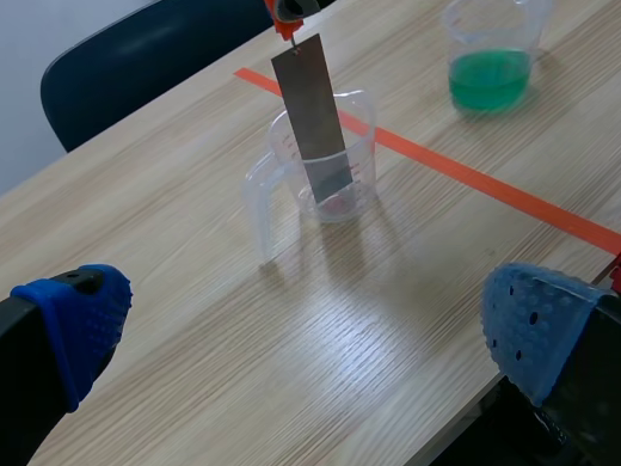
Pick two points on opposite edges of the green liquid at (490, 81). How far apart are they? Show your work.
Actual size ≈ 5.9 cm
Edges: (490, 50), (490, 110)
Apparent size = 110 - 50 = 60 px
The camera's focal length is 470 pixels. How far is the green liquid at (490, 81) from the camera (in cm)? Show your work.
Distance from the camera = focal length · actual size / apparent size = 470 · 5.9 / 60 = 46.2 cm
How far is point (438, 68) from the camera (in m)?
0.545
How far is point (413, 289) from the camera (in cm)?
36.6
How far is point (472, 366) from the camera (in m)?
0.315
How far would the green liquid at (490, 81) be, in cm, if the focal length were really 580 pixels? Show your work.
Distance from the camera = focal length · actual size / apparent size = 580 · 5.9 / 60 = 57.0 cm
